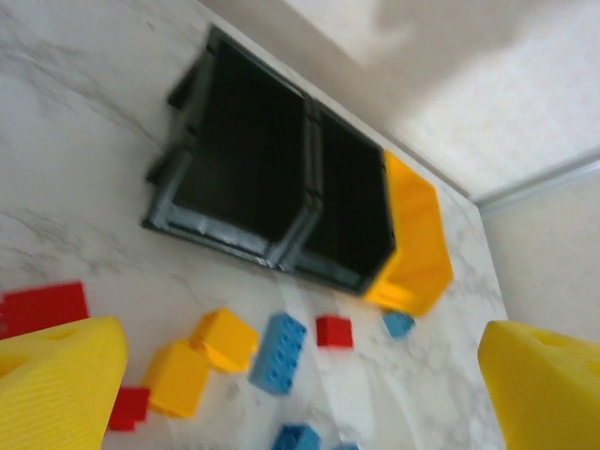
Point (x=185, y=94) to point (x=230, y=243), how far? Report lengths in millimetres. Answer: Approximately 148 millimetres.
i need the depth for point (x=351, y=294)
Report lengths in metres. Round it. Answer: The camera is 0.40 metres from point (x=351, y=294).
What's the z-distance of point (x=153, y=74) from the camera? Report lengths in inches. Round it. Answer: Close to 14 inches.
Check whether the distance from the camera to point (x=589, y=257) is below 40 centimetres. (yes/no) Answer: No
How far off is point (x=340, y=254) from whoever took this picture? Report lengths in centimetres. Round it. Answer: The camera is 44 centimetres from point (x=340, y=254).
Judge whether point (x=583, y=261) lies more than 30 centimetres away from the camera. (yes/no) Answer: Yes
